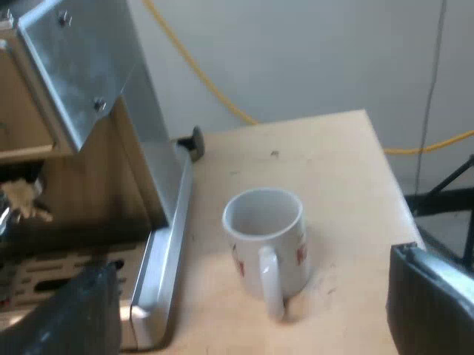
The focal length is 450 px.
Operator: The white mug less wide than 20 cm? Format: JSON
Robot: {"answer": true}
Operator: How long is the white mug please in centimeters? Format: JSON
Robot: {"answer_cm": 13.8}
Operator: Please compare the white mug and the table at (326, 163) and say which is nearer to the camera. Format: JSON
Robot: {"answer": "white mug"}
